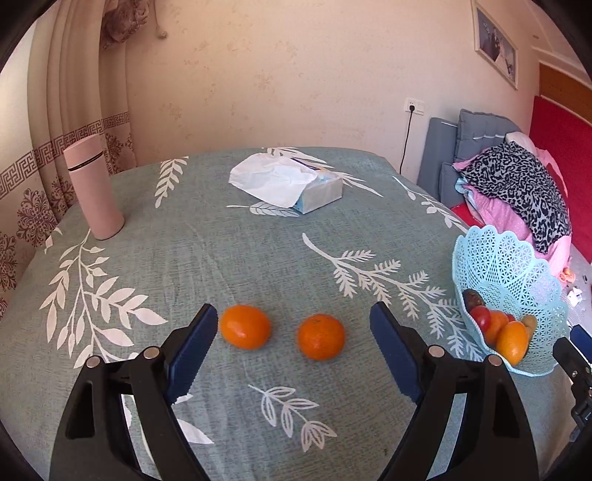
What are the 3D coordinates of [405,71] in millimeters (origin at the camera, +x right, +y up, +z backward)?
(656, 1008, -923)

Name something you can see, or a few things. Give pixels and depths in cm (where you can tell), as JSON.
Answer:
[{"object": "pink flask", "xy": [94, 187]}, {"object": "tissue box", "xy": [296, 185], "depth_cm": 30.3}]

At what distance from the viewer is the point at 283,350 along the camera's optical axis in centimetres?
17.9

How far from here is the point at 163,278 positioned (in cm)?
22.7

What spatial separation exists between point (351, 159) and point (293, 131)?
64.2cm

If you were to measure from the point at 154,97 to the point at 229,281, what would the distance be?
0.985 m

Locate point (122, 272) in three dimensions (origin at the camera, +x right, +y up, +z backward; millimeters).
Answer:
(-212, -35, -223)

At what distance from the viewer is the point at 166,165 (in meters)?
0.417

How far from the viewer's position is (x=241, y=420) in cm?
12.8

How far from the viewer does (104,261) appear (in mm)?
230

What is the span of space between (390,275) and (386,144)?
1236 mm

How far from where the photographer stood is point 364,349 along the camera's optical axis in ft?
0.592

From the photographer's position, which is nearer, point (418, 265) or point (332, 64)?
point (418, 265)

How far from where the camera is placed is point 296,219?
0.320 m

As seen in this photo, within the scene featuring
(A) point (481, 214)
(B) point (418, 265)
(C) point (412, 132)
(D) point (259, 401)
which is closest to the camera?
(D) point (259, 401)

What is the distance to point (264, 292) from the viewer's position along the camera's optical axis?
0.226 metres

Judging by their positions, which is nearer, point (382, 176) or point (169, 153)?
point (382, 176)

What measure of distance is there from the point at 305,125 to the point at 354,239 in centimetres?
92.1
